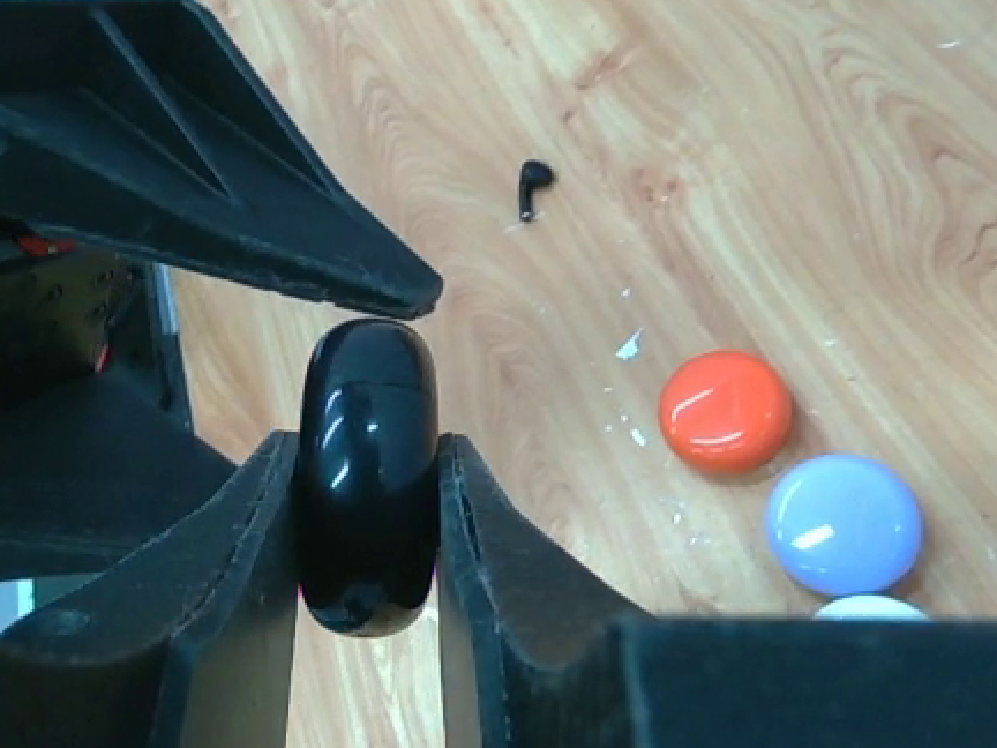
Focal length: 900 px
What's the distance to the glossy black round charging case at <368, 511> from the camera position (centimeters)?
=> Close to 11.9 centimeters.
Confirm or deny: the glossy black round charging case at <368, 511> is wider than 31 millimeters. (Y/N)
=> N
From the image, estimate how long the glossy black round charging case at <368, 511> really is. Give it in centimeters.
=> About 4.5 centimeters.
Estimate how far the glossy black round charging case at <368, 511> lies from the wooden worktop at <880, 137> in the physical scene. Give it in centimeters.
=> Just about 35.2 centimeters.
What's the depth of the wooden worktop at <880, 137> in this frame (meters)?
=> Approximately 0.382 meters.
